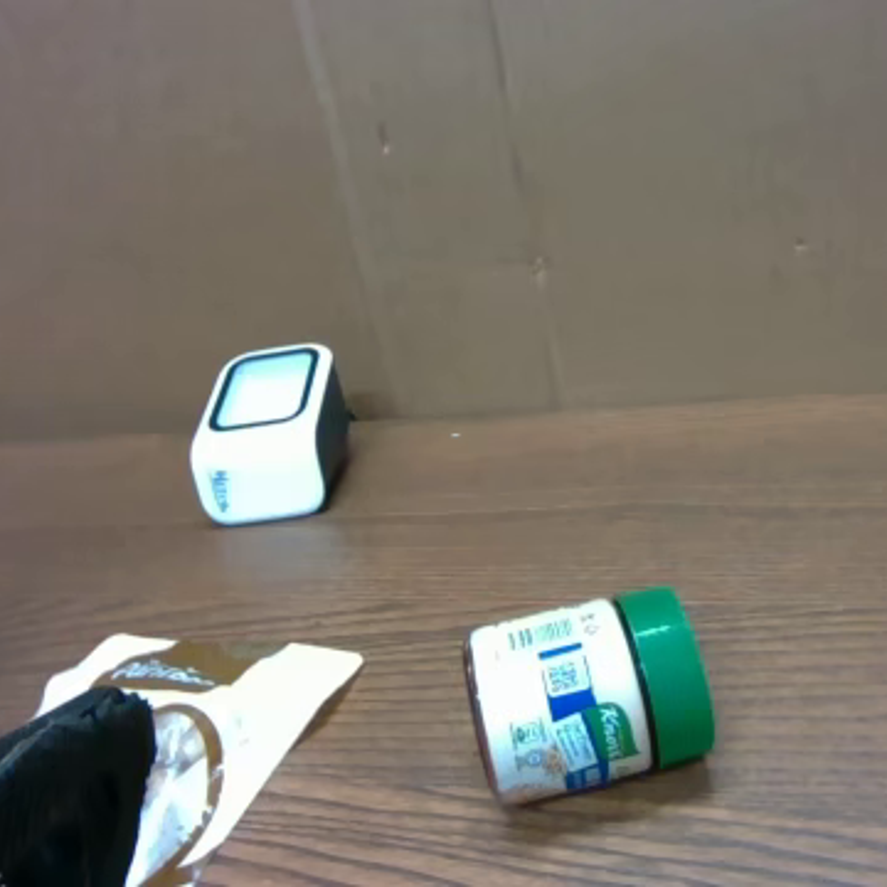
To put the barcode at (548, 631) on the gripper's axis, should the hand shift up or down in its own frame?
down
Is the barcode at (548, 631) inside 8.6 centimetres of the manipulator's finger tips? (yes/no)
no
